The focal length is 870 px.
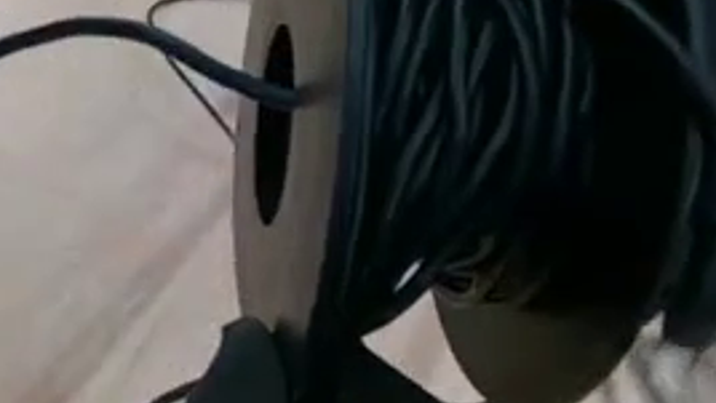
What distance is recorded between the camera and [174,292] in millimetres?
307

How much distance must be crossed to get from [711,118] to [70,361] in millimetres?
215

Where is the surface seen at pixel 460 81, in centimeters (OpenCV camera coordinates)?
(1.1, -1.3, 10.1)

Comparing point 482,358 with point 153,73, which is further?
point 153,73

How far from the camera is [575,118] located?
10.6 centimetres

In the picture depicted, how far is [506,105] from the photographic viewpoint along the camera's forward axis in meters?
0.103

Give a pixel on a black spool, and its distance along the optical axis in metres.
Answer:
(476,150), 0.103 metres

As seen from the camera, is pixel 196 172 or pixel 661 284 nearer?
pixel 661 284

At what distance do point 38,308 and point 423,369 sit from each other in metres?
0.165

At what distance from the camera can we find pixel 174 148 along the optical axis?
0.351m

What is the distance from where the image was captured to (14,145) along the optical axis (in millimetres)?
299

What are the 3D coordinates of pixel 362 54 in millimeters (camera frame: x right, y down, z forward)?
(0, -15, 93)

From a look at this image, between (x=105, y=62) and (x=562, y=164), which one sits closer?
(x=562, y=164)

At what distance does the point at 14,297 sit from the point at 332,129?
205 millimetres

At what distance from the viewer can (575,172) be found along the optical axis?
0.349 feet

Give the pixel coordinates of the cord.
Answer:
(476, 46)

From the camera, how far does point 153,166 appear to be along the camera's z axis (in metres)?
0.337

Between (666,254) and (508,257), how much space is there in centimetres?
1.8

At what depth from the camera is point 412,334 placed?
374 mm
